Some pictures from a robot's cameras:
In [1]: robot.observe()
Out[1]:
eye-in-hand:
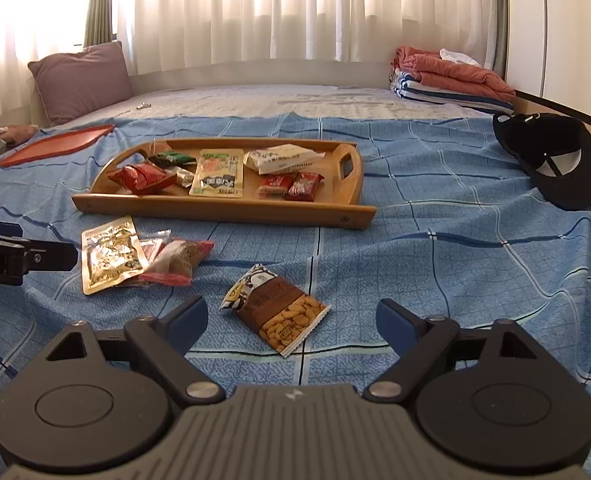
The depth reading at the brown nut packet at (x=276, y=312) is 211 mm.
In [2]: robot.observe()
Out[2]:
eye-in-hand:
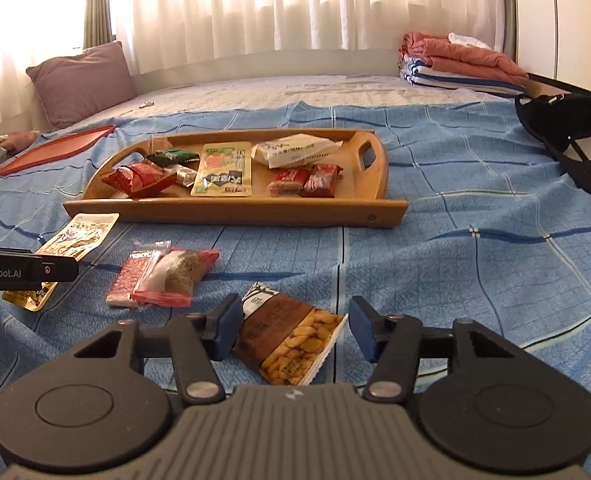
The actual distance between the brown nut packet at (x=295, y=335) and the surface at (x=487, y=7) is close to 1918 mm.
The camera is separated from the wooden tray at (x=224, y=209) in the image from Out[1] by 327 mm.
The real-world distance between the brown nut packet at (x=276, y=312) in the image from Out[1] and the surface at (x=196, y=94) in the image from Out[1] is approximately 1447 mm.
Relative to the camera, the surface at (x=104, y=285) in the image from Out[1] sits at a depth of 228 mm.
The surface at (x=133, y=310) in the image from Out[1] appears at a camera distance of 216 mm.
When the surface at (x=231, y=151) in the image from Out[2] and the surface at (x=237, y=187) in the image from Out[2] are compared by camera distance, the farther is the surface at (x=231, y=151) in the image from Out[2].
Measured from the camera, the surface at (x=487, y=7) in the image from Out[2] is 1099 mm away.
